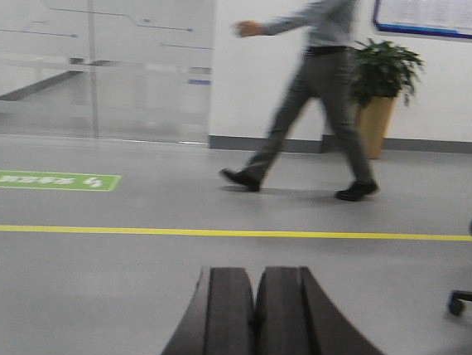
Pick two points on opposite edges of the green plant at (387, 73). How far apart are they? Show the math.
Physical size ≈ 44.8 cm
Opposite edges: (386, 96), (390, 41)
Size in pixels = √((390 − 386)² + (96 − 41)²) = 55 px
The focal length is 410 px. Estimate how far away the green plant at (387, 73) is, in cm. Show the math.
Depth = focal length × physical size ÷ size in pixels = 410 × 44.8 ÷ 55 = 334.0 cm
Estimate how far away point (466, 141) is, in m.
3.88
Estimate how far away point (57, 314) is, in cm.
140.3
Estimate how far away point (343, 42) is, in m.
1.97
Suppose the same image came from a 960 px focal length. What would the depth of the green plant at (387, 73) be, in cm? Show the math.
Depth = focal length × physical size ÷ size in pixels = 960 × 44.8 ÷ 55 = 782.0 cm
